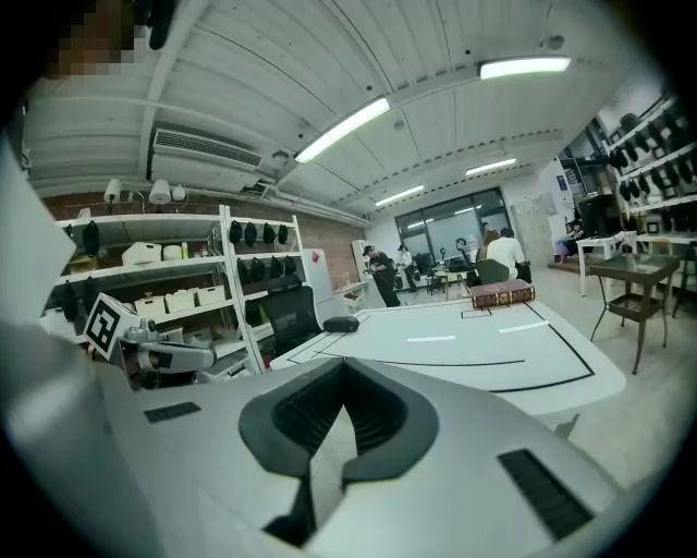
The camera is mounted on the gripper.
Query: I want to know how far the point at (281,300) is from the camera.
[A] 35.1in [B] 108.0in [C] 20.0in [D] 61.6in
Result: D
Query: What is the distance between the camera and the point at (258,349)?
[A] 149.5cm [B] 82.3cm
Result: A
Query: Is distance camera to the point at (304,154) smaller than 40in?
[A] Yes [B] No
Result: B
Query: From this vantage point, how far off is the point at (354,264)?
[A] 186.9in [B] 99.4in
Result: A
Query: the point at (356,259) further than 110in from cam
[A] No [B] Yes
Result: B
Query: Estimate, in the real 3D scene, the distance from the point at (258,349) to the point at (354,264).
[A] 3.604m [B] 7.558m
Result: A
